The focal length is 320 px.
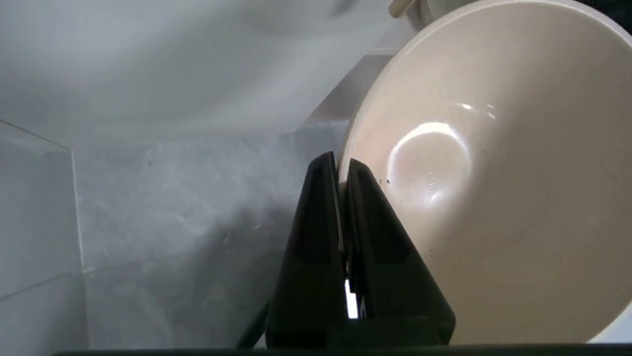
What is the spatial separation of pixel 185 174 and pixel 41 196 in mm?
243

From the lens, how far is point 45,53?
23.6cm

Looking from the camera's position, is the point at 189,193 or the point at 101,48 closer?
the point at 101,48

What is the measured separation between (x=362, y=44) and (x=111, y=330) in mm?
708

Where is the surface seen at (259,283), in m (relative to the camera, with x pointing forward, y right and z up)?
(0.731, -0.127, -0.231)

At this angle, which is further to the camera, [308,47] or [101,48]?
[308,47]

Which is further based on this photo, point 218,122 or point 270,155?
point 270,155

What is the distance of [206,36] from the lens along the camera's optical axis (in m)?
0.253

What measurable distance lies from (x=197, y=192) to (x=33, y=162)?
10.93 inches

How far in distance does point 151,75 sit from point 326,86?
21.0 centimetres

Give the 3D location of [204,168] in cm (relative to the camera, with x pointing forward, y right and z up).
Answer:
(70.6, -24.2, 2.9)

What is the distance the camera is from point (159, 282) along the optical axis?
66.9cm

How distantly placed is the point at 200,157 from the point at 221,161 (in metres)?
0.045

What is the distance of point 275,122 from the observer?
553 mm

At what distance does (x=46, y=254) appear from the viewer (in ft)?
1.705

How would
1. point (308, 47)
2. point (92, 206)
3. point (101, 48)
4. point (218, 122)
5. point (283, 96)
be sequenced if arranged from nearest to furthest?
point (101, 48), point (308, 47), point (283, 96), point (218, 122), point (92, 206)

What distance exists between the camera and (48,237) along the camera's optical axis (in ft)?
1.741

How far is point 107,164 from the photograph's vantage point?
64.4 centimetres

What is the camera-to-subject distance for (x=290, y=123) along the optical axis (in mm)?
580

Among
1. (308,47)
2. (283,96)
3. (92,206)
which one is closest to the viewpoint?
(308,47)

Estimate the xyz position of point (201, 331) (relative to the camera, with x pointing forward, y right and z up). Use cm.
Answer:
(69.1, -24.4, -32.4)

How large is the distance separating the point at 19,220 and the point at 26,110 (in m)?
0.228

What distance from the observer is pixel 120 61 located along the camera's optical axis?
26.6cm
